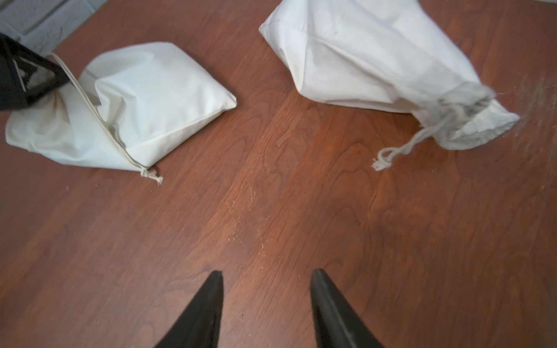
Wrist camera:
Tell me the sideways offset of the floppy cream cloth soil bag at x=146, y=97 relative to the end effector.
Roughly 15.2 cm left.
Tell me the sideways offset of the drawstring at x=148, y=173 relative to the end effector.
Roughly 16.1 cm left.
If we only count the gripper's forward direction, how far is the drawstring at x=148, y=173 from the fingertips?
Approximately 16.6 cm.
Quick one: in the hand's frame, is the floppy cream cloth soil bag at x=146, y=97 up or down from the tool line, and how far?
Go 5.7 cm up.
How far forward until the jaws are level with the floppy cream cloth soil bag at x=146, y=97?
18.7 cm forward.
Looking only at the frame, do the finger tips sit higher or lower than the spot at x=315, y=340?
The finger tips are higher in the frame.
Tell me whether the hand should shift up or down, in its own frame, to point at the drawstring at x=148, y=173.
Go down.
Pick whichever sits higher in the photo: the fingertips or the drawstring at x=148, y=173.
In the photo, the drawstring at x=148, y=173 appears higher than the fingertips.
